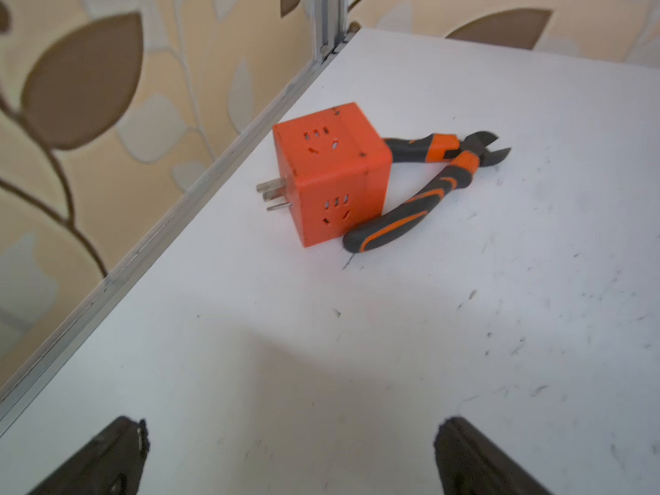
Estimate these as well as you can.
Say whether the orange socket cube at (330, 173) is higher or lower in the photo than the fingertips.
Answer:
higher
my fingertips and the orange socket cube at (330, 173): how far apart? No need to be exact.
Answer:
roughly 0.13 metres
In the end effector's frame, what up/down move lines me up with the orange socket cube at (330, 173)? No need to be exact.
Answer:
0.05 metres up
